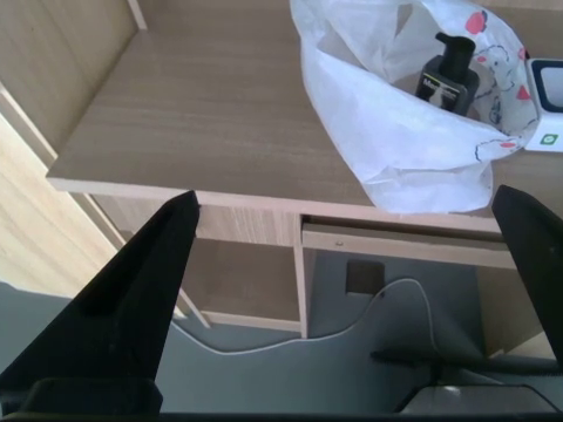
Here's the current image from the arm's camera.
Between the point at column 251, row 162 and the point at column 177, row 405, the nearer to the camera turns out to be the point at column 251, row 162.
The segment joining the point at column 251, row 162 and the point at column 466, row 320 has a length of 35 inches.
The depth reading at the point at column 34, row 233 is 30 inches.
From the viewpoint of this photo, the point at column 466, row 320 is 42 inches away.
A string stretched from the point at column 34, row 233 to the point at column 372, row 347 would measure 33 inches.
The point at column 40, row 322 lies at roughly 45 inches from the camera.
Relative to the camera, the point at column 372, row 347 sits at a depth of 41 inches.
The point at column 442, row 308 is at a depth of 43 inches.
